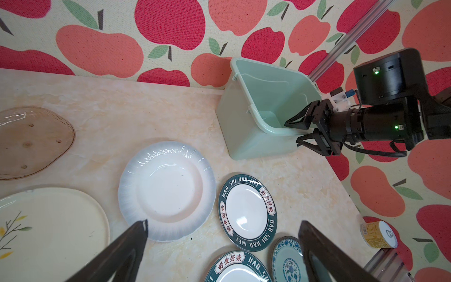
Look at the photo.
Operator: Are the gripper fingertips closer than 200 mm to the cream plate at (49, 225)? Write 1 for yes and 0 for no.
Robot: 0
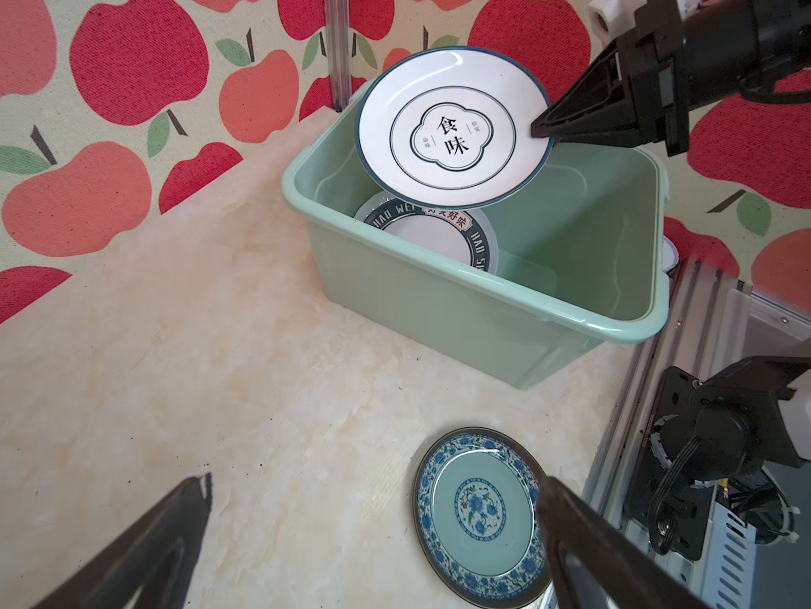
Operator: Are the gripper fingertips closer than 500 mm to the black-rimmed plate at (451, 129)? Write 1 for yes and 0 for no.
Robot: 1
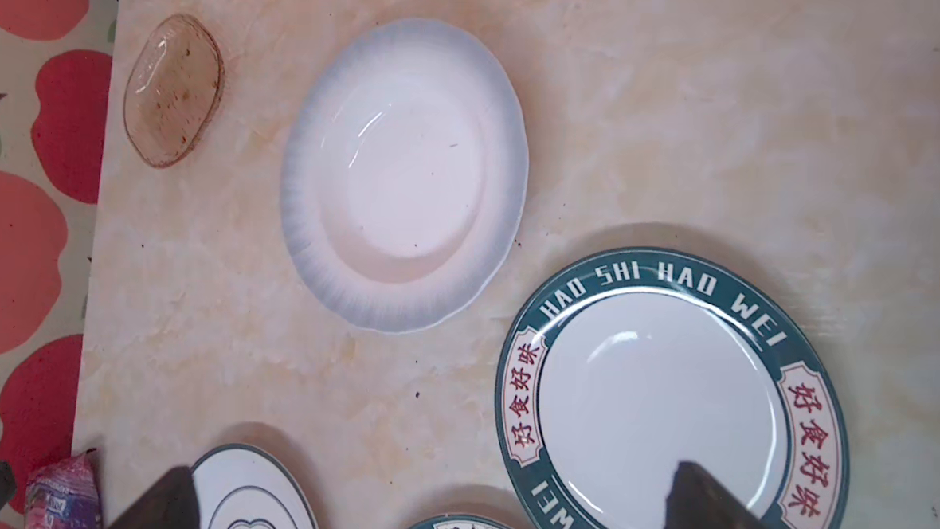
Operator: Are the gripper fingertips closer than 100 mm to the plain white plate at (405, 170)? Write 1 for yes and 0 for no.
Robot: 0
